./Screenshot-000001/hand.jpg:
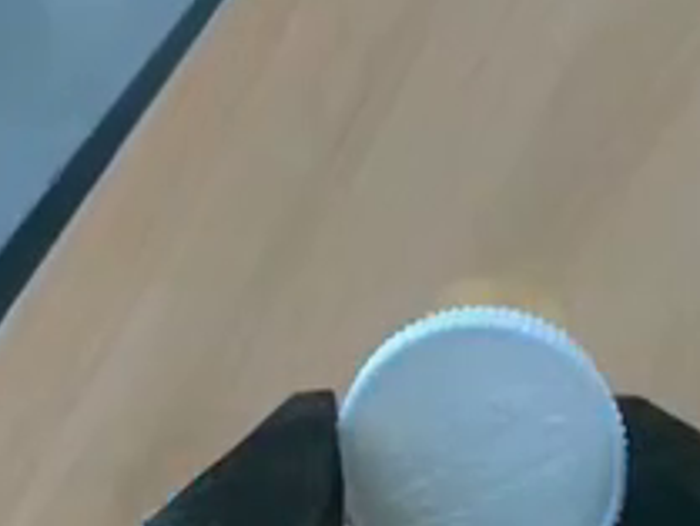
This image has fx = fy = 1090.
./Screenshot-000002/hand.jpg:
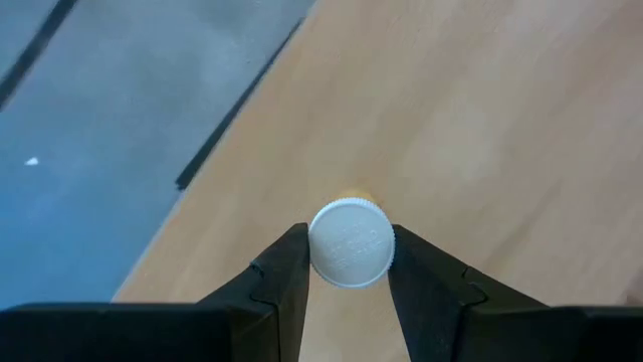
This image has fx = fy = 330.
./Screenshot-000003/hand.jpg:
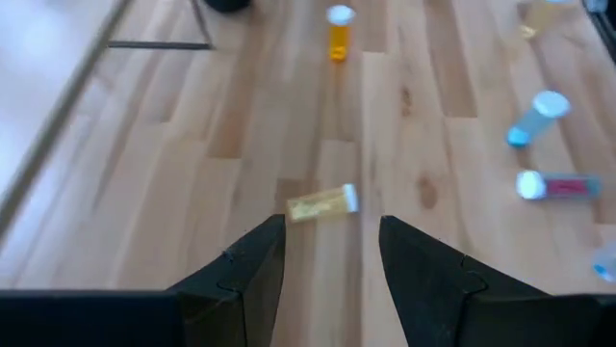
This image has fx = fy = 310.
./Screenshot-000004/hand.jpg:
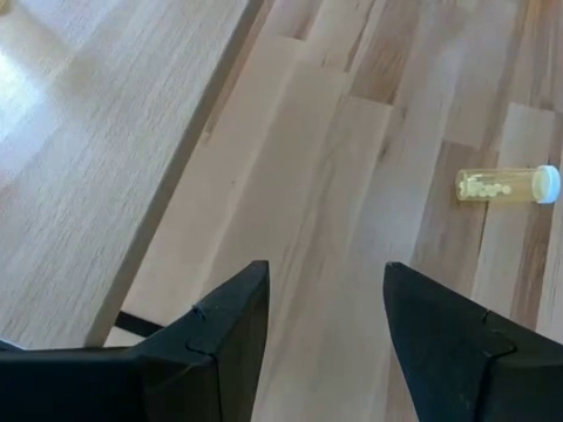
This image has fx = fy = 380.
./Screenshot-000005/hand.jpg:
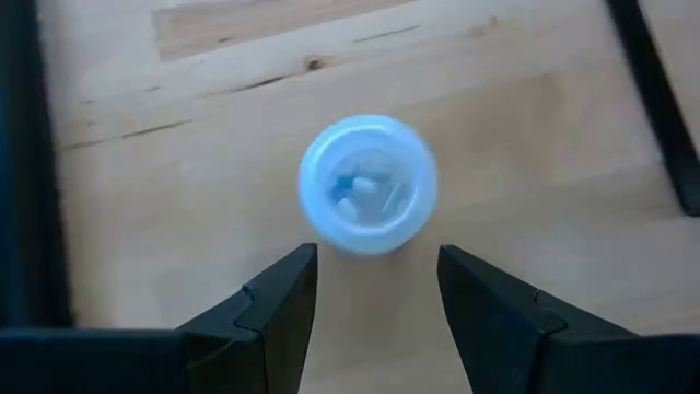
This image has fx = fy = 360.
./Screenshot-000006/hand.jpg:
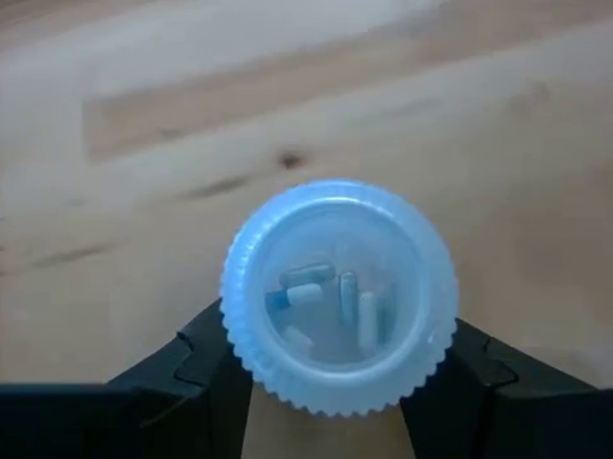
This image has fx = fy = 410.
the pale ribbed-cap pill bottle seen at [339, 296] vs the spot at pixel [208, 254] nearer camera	The pale ribbed-cap pill bottle seen at [339, 296].
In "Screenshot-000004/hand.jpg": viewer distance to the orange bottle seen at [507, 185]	10.7 in.
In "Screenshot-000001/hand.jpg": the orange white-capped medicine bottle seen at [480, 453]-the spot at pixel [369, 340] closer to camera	The orange white-capped medicine bottle seen at [480, 453].
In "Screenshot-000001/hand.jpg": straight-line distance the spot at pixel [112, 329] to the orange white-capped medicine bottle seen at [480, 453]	4.7 in.
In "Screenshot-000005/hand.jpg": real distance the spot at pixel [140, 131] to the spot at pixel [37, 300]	3.0 in.
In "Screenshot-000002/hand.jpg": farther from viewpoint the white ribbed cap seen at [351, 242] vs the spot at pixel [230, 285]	The white ribbed cap seen at [351, 242].
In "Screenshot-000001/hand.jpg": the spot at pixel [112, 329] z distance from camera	8.0 in.
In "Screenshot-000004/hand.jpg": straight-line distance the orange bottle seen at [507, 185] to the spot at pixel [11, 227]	11.7 in.
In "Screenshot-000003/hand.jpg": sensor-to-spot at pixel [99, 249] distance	11.7 in.
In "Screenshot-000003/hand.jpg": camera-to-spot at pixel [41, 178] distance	13.2 in.
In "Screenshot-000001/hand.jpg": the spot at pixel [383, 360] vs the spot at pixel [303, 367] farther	The spot at pixel [303, 367].
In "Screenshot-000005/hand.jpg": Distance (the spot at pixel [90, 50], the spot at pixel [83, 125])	1.4 in.
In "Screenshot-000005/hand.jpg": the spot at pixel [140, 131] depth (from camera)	6.1 in.
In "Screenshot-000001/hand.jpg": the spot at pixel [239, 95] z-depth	8.0 in.
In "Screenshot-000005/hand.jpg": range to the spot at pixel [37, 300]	5.2 in.
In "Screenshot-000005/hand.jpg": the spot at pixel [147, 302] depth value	5.7 in.
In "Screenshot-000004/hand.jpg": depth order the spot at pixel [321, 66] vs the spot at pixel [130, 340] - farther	The spot at pixel [321, 66].
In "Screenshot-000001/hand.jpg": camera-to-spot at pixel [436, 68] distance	7.8 in.
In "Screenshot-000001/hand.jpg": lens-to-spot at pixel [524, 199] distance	7.6 in.
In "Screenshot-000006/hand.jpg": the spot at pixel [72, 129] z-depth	5.6 in.
